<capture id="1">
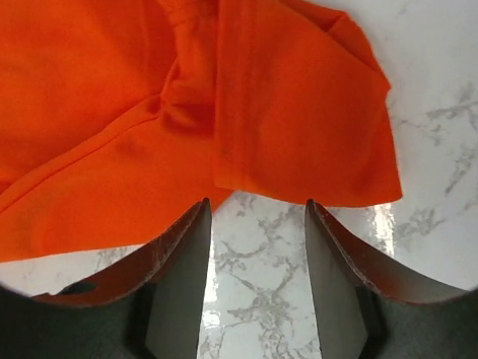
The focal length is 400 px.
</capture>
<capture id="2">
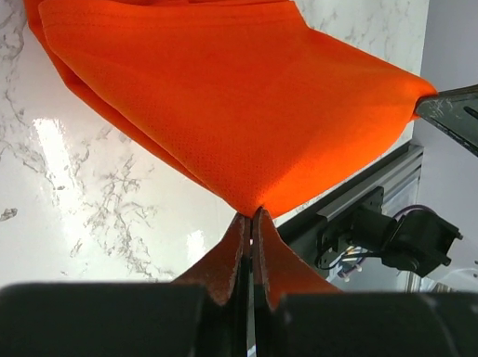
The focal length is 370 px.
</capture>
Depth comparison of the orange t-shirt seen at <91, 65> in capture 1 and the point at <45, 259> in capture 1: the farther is the point at <45, 259> in capture 1.
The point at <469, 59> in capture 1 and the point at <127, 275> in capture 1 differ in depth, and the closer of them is the point at <127, 275> in capture 1.
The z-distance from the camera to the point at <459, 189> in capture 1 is 185mm.
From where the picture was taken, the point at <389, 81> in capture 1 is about 186mm away.
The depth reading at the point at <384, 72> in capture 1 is 168mm.
